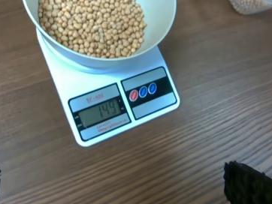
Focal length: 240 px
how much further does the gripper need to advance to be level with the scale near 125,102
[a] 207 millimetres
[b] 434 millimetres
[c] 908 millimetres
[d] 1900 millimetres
a
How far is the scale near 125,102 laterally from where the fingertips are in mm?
Right: 9 millimetres
